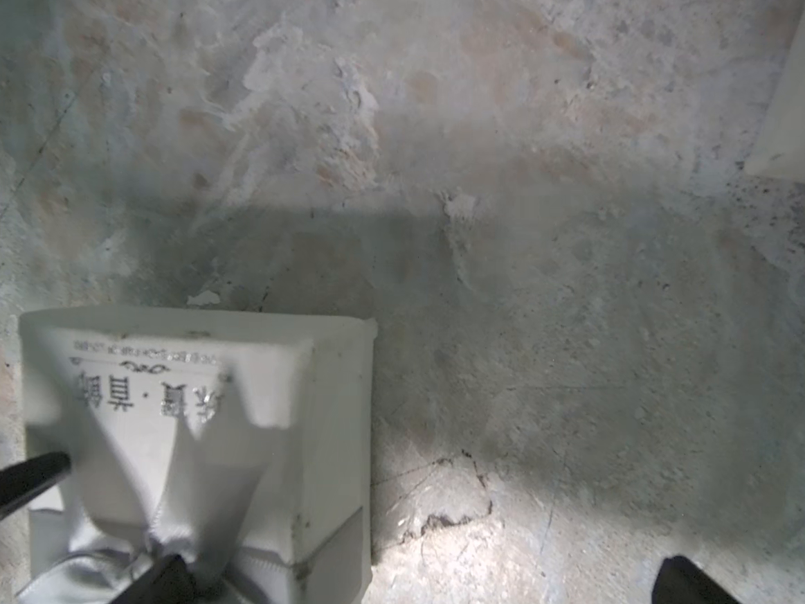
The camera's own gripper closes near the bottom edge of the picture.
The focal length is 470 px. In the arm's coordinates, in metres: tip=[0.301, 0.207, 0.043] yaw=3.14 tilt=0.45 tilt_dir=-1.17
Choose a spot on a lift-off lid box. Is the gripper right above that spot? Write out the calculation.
Lift-off lid box: pixel (201, 456)
Going straight down, the gripper lands at: (446, 495)
Offset right in the picture ≈ -0.048 m
Offset up in the picture ≈ 0.022 m
Picture right, in the arm's axes = (cos(yaw), sin(yaw)) = (cos(3.14), sin(3.14)) = (-1.000, 0.002)
Picture up, in the arm's axes = (-sin(yaw), cos(yaw)) = (-0.002, -1.000)
Move = offset right · picture right + offset up · picture up = -0.048 · (-1.000, 0.002) + 0.022 · (-0.002, -1.000) = (0.048, -0.022) m
Goal = tip + move = (0.301, 0.207) + (0.048, -0.022) = (0.349, 0.185) m
Length of the move = √(0.048² + (-0.022)²) = 0.053 m
Lined up (within 0.02 m)? 0.053 ≥ 0.02, so no
